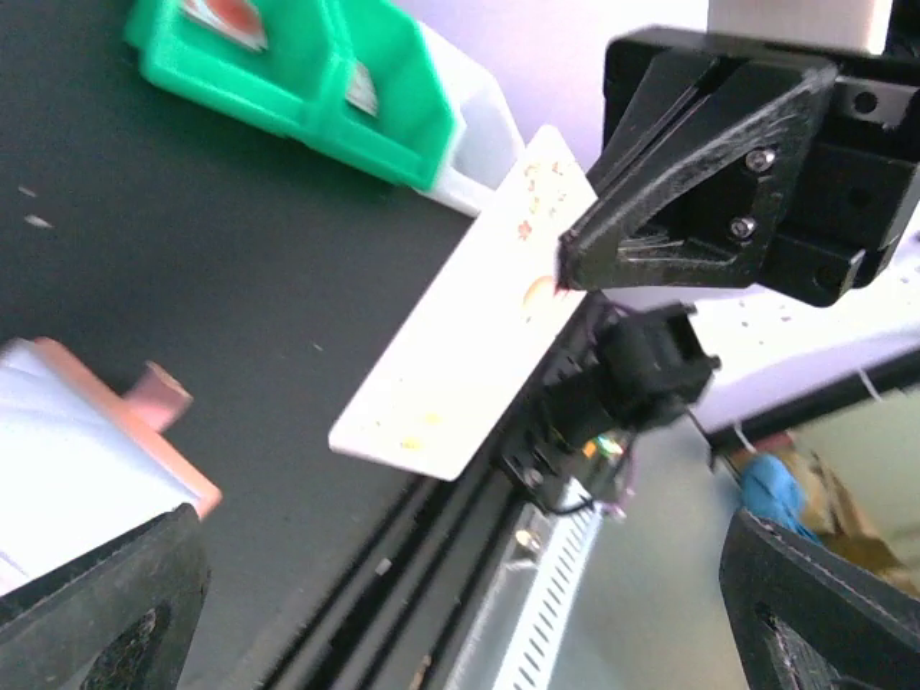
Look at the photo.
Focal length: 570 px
To be in line with the thin credit card @ 483,324, the fingertips should slide 0.4 cm to the right.
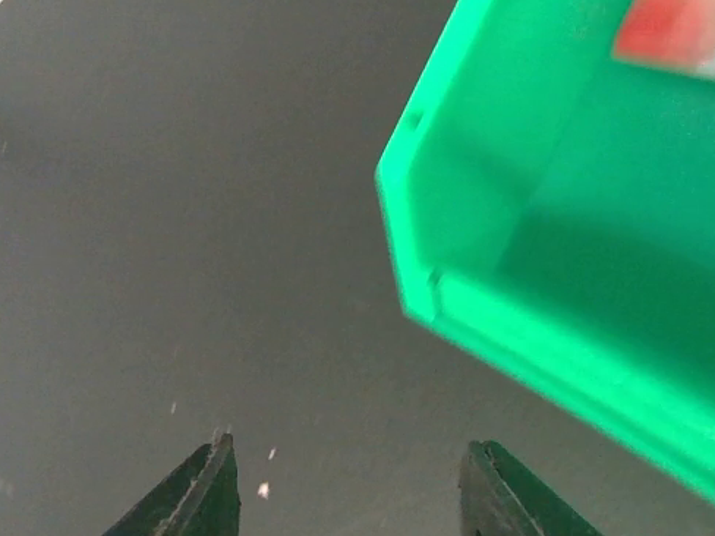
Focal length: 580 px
To be in line with the green plastic bin @ 597,214, the fingertips should slide 8.6 cm to the right.
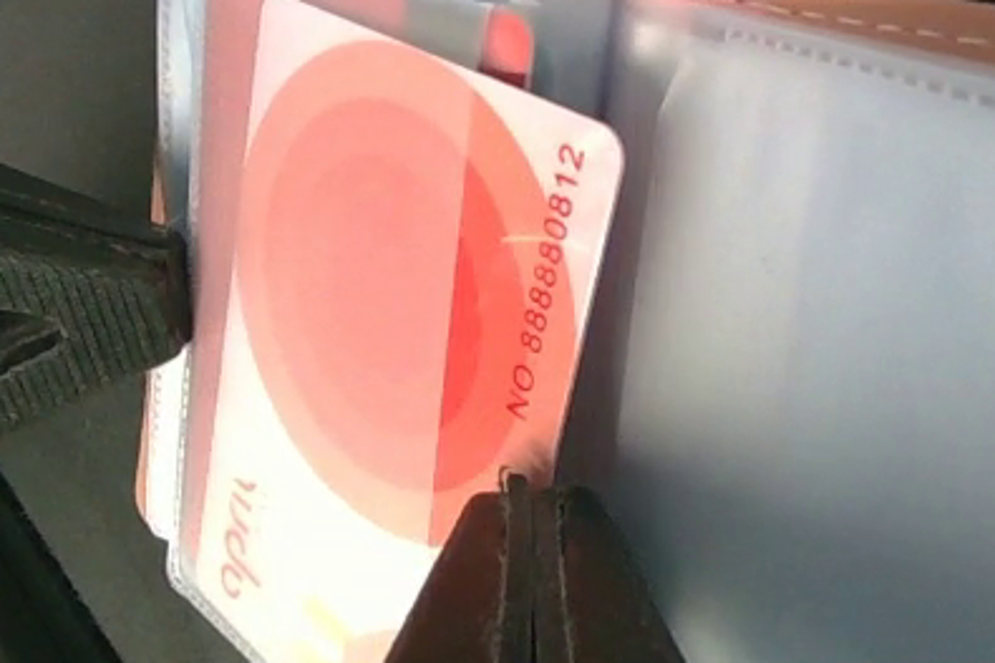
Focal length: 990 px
To be in line with the thin credit card @ 421,207, the fingertips should slide 1.1 cm to the left.
